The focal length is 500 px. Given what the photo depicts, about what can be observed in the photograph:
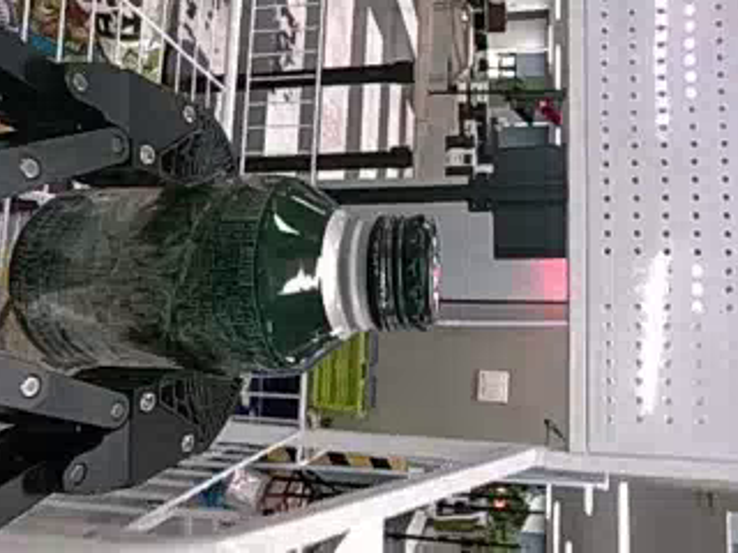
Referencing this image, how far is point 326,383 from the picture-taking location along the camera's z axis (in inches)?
68.93

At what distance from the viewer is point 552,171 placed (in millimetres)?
1359

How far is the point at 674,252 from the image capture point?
1.360 ft

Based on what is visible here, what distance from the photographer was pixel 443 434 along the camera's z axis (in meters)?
1.907

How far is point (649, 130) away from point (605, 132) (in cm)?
4.0

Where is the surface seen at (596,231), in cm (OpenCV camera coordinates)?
(20.4, -4.0, 43.2)

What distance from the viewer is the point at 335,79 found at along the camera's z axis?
183.3 cm

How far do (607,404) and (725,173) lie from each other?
0.766 feet

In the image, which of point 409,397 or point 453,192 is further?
point 409,397

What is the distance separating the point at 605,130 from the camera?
1.470ft

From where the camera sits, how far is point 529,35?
780.5 cm

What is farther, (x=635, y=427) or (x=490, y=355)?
(x=490, y=355)

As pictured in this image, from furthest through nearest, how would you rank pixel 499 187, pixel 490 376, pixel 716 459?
pixel 490 376
pixel 499 187
pixel 716 459

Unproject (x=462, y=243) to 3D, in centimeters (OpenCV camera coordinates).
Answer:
(39.9, -14.2, 209.5)

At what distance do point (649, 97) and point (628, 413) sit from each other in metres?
0.291

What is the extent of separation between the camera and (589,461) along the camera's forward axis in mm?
404

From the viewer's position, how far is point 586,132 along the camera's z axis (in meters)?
0.449

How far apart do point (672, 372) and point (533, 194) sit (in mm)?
971

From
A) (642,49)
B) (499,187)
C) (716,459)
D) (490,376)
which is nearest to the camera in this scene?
(716,459)

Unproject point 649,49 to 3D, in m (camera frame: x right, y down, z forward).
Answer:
(0.269, -0.219, 0.456)

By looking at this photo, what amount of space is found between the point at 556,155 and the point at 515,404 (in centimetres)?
95.3

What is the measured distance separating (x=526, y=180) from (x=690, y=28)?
920mm
